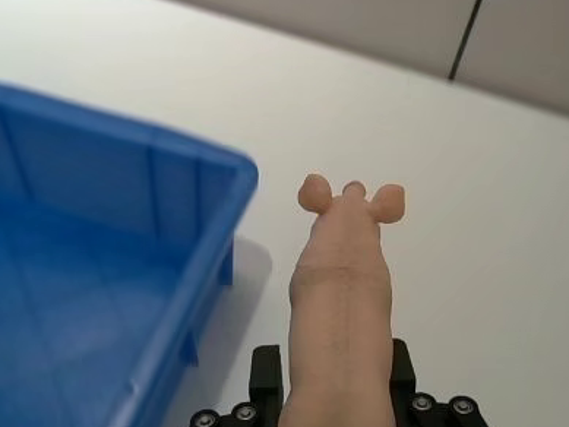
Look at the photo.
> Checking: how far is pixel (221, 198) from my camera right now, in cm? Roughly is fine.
27 centimetres
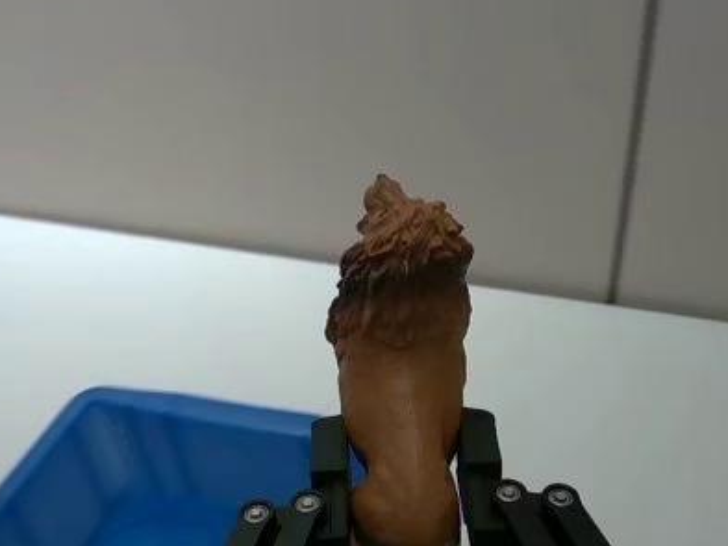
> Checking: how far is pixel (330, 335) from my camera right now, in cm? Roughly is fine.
17 centimetres
